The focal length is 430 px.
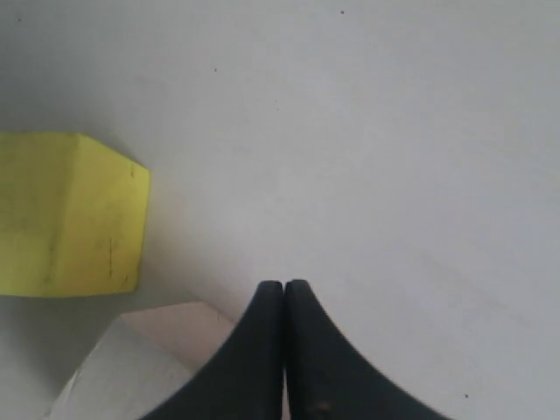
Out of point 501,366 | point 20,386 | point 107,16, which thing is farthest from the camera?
point 107,16

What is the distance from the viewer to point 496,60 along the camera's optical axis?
0.683 ft

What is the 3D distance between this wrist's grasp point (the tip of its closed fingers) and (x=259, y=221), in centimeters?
8.8

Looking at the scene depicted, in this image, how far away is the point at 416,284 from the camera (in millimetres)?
190

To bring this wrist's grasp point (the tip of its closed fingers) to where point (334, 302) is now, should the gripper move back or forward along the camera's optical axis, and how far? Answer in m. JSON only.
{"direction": "forward", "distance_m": 0.072}

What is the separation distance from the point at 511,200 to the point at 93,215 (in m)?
0.18

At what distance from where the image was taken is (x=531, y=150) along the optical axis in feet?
0.64

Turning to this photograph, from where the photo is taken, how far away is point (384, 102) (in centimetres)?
21.0

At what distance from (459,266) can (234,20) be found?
0.17m

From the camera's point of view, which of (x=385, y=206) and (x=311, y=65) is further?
(x=311, y=65)

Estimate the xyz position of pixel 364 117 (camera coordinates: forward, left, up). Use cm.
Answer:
(21.0, -4.2, 3.7)

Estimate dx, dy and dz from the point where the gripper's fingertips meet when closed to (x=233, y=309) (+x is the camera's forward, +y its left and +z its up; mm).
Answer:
(78, 22, -20)

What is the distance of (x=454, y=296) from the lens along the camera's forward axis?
187 mm

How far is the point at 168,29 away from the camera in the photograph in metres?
0.24

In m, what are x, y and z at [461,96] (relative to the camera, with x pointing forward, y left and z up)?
(0.206, -0.087, 0.046)

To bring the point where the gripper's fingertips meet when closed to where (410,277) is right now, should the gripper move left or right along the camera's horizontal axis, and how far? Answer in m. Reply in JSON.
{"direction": "right", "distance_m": 0.057}

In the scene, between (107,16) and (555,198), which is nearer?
(555,198)

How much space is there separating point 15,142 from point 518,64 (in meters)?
0.22

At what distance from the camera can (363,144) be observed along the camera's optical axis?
0.21 metres

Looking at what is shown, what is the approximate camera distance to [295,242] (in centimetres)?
20.1

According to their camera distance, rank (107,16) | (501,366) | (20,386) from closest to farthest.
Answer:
(501,366), (20,386), (107,16)

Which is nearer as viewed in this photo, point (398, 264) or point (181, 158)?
point (398, 264)

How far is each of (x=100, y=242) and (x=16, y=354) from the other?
86 mm

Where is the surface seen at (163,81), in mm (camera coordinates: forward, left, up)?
(229, 61, 59)

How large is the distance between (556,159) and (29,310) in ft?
0.84

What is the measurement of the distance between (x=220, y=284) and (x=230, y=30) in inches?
5.23

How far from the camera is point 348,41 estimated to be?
0.22m
